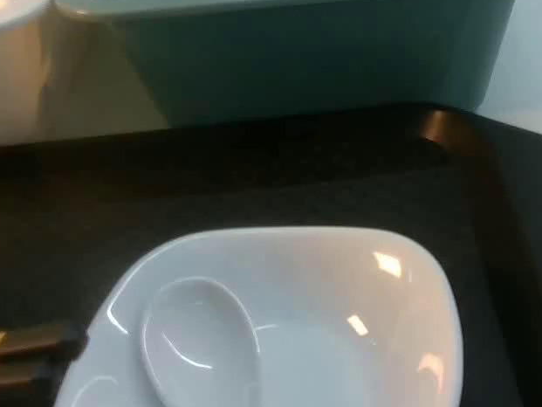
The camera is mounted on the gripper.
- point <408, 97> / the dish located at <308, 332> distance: 16.3 cm
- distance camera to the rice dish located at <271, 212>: No rice dish in view
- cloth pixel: Not in this picture
